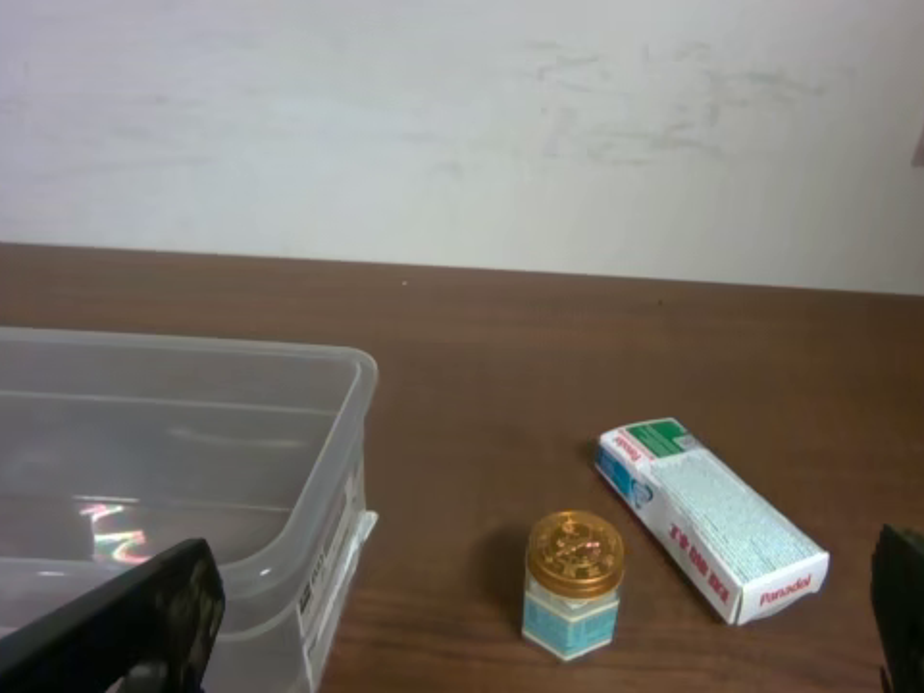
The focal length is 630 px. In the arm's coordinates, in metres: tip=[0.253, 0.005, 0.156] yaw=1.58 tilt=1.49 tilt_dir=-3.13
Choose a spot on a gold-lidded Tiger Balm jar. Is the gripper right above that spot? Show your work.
Gold-lidded Tiger Balm jar: pixel (574, 555)
Spot straight below the gripper: below the picture
Gap right in the picture ≈ 0.026 m
Gap up in the picture ≈ 0.111 m
Picture right, in the arm's axes = (cos(yaw), sin(yaw)) = (cos(1.58), sin(1.58)) = (-0.009, 1.000)
Picture up, in the arm's axes = (-sin(yaw), cos(yaw)) = (-1.000, -0.009)
Move = gap right · picture right + gap up · picture up = 0.026 · (-0.009, 1.000) + 0.111 · (-1.000, -0.009) = (-0.111, 0.025) m
New position = tip + move = (0.253, 0.005) + (-0.111, 0.025) = (0.142, 0.030) m
Distance to move = √((-0.111)² + 0.025²) = 0.114 m
Lined up (within 0.02 m)? 0.114 ≥ 0.02, so no
